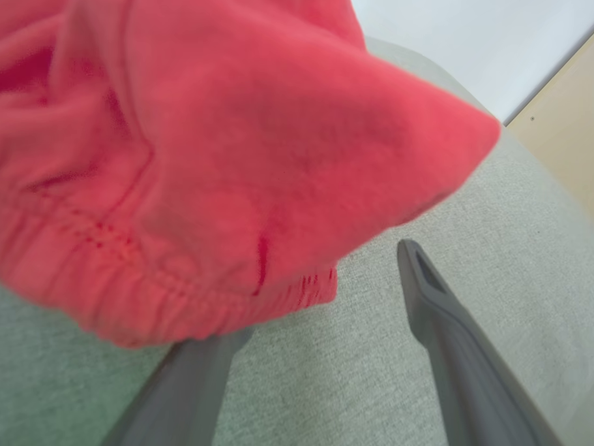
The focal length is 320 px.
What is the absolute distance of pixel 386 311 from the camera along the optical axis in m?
0.15

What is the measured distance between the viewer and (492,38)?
75.7 centimetres

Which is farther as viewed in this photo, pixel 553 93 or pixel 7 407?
pixel 553 93

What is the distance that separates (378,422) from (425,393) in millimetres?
32

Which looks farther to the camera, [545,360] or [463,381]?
[545,360]

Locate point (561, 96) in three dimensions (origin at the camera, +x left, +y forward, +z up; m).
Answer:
(-0.893, 0.984, 0.432)

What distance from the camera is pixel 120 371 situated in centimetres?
9.9

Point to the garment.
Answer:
(173, 155)

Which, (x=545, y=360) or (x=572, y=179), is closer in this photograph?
(x=545, y=360)

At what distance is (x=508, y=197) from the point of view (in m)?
0.29

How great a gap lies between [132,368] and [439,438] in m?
0.13

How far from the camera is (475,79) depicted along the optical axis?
851 millimetres

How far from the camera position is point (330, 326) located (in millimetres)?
137

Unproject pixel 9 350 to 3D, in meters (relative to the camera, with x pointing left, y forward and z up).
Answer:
(0.081, 0.091, -0.036)

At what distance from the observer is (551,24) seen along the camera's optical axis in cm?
79.5

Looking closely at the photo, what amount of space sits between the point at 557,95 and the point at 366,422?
4.362 ft

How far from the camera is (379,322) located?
0.489 ft

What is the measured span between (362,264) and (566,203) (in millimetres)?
379
